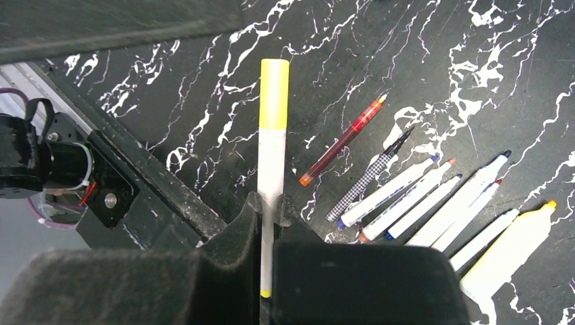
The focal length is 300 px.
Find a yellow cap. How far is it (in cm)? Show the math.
Position in the image: (274, 81)
Edges: (272, 128), (275, 59)
Span in pixels = sqrt((275 - 272)^2 + (128 - 59)^2) = 69 px
Actual span: about 3.0 cm
Distance = focal length * actual span / span in pixels = 300 * 3.0 / 69 = 13.0 cm
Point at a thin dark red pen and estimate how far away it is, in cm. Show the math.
Position in the image: (352, 131)
Edges: (301, 184), (386, 96)
Span in pixels = sqrt((386 - 301)^2 + (184 - 96)^2) = 122 px
Actual span: about 12.0 cm
Distance = focal length * actual span / span in pixels = 300 * 12.0 / 122 = 29.5 cm
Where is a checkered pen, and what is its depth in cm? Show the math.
Position in the image: (376, 167)
Edges: (328, 219), (414, 127)
Span in pixels = sqrt((414 - 328)^2 + (219 - 127)^2) = 126 px
Actual span: about 12.0 cm
Distance = focal length * actual span / span in pixels = 300 * 12.0 / 126 = 28.6 cm
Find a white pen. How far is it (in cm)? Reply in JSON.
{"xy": [466, 196], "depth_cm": 25.1}
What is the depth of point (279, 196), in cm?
13.6
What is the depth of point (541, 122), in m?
0.247
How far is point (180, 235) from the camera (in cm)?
35.8
